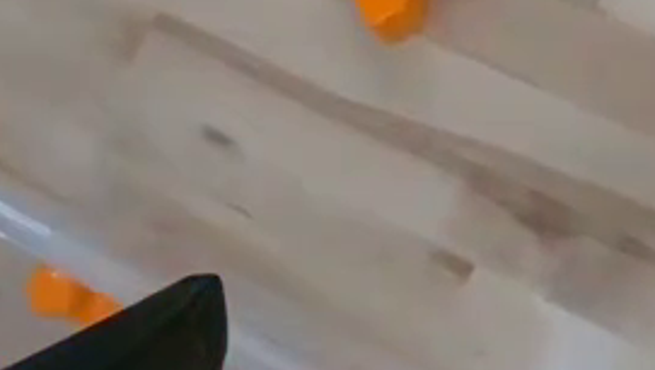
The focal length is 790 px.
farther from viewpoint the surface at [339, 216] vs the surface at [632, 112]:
The surface at [339, 216]
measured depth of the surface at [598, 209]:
34.8 centimetres
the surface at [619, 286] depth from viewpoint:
34.2 centimetres
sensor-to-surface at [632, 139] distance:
34.5 centimetres
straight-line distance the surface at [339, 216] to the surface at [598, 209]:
12.8 centimetres
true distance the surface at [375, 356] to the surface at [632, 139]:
16.1 centimetres
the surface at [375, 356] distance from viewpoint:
38.5 centimetres
